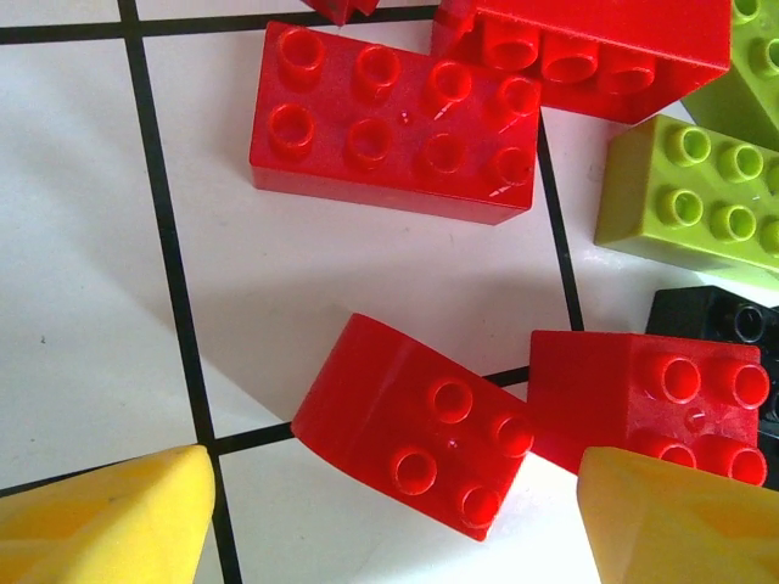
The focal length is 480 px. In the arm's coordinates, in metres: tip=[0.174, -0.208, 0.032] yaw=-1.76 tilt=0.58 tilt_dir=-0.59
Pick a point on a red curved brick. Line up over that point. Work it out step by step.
Red curved brick: pixel (414, 426)
Where the gripper would land: (394, 469)
Gap right in the image ≈ 0.005 m
Gap up in the image ≈ 0.008 m
Image right, in the arm's axes = (cos(yaw), sin(yaw)) = (cos(-1.76), sin(-1.76)) = (-0.188, -0.982)
Image up, in the arm's axes = (-sin(yaw), cos(yaw)) = (0.982, -0.188)
Move = gap right * image right + gap up * image up = 0.005 * (-0.188, -0.982) + 0.008 * (0.982, -0.188) = (0.007, -0.006) m
Goal = tip + move = (0.174, -0.208) + (0.007, -0.006) = (0.181, -0.214) m
Length of the move = sqrt(0.007^2 + (-0.006)^2) = 0.009 m
Already lined up (within 0.02 m)? 0.009 < 0.02, so yes
